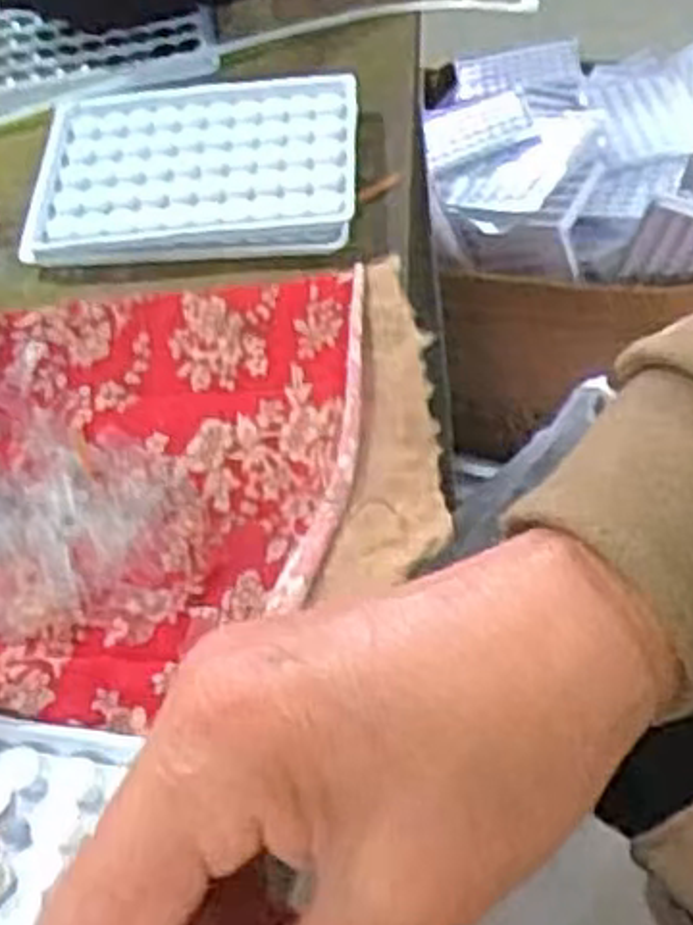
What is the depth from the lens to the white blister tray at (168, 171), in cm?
50.7
